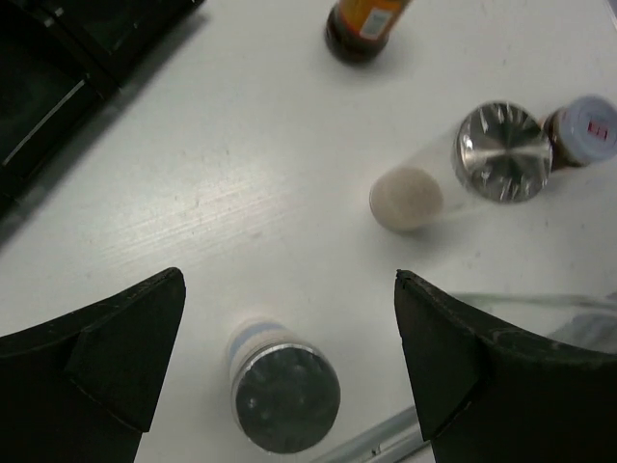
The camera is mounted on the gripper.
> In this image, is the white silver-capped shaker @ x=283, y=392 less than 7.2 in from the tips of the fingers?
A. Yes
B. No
A. Yes
